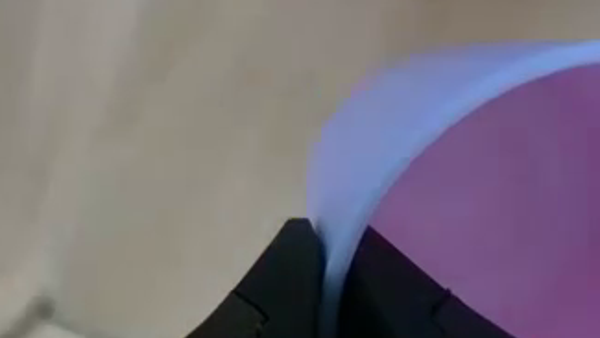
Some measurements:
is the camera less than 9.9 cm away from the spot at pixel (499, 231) no
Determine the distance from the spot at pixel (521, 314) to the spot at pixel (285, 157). ~11.1 cm
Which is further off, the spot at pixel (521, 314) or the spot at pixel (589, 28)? Farther: the spot at pixel (589, 28)
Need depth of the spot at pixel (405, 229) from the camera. It's 15.6 cm away.
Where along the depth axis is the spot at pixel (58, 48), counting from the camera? The camera is 22.9 cm from the spot at pixel (58, 48).
